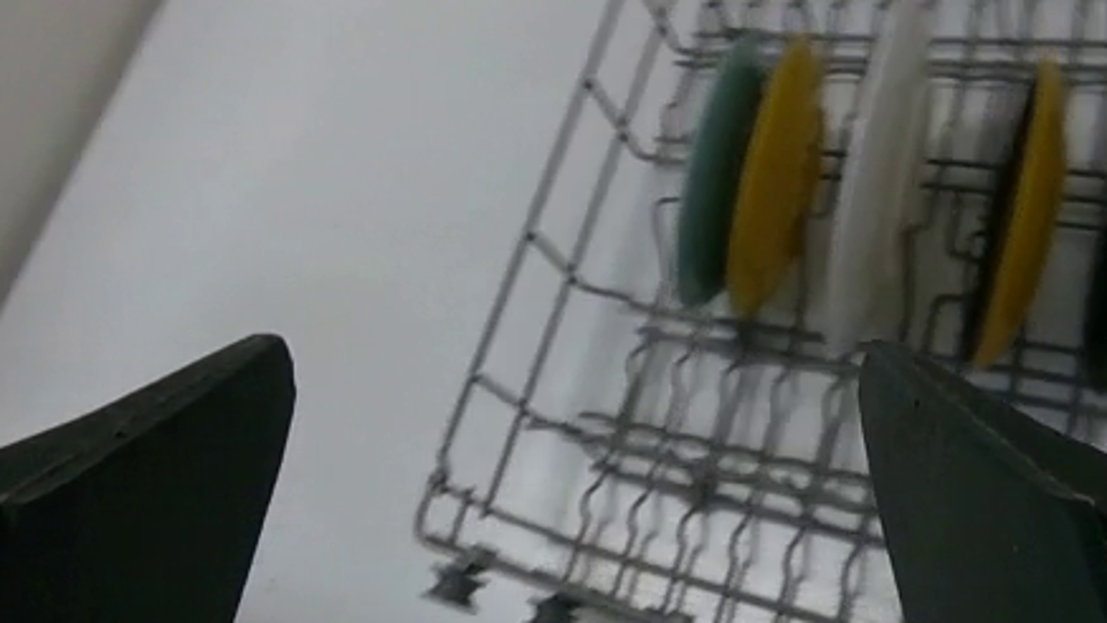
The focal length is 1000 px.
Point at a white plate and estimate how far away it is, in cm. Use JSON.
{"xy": [895, 100], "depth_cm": 41.6}
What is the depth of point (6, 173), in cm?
88.0
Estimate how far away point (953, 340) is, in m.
0.513
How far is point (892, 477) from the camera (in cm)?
13.0
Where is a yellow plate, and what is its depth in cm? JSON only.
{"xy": [781, 158], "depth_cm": 46.0}
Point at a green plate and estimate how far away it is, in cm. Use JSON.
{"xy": [735, 94], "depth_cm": 46.6}
